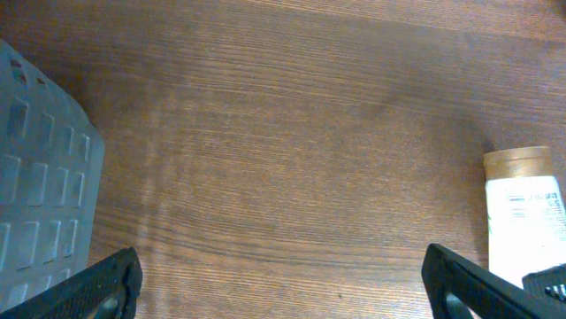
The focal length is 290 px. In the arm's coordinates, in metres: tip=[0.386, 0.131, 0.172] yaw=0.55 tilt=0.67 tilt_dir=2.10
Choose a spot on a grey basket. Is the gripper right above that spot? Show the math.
Grey basket: at (51, 146)
Going straight down, the gripper lands at: (279, 235)
Gap right in the picture ≈ -0.161 m
Gap up in the picture ≈ 0.062 m
Picture right, in the arm's axes = (cos(yaw), sin(yaw)) = (cos(0.55), sin(0.55)) = (0.853, 0.523)
Picture up, in the arm's axes = (-sin(yaw), cos(yaw)) = (-0.523, 0.853)
Move = gap right × picture right + gap up × picture up = -0.161 × (0.853, 0.523) + 0.062 × (-0.523, 0.853) = (-0.170, -0.031) m
Target = tip + move = (0.386, 0.131) + (-0.170, -0.031) = (0.216, 0.100) m
Length of the move = √((-0.170)² + (-0.031)²) = 0.173 m
Lined up (within 0.02 m)? 0.173 ≥ 0.02, so no
